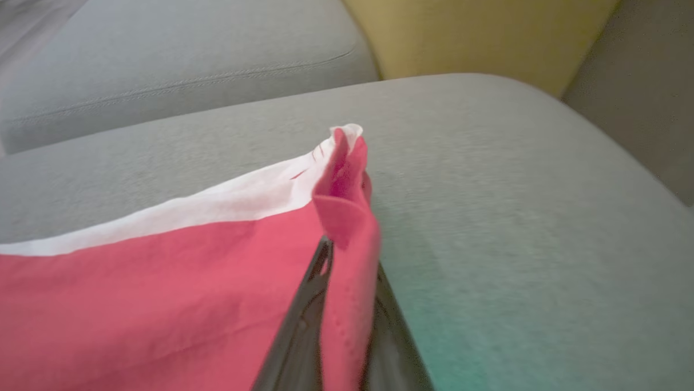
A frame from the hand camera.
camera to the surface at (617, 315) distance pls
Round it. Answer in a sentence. It's about 0.13 m away.
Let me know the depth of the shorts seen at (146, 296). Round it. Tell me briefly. 0.12 m.
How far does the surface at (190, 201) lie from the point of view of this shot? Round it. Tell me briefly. 0.16 m from the camera.
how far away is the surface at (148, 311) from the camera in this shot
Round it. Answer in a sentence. That's 0.12 m.
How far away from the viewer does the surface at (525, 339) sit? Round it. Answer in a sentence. The surface at (525, 339) sits about 0.12 m away.
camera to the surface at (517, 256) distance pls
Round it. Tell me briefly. Somewhere near 0.15 m.
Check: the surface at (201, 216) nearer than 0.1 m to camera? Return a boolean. false
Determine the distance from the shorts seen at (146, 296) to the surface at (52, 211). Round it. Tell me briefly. Estimated: 0.12 m.
